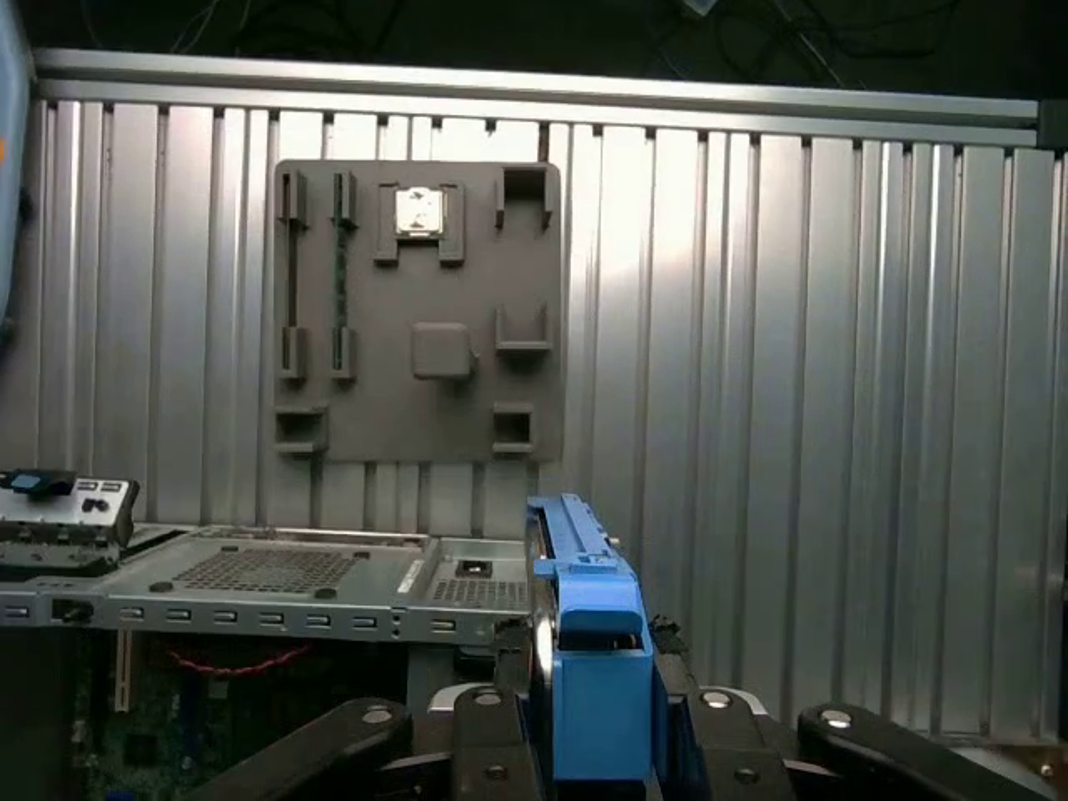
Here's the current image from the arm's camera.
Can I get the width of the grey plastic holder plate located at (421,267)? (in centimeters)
20.2 centimeters

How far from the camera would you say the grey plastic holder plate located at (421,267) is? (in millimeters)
476 millimeters

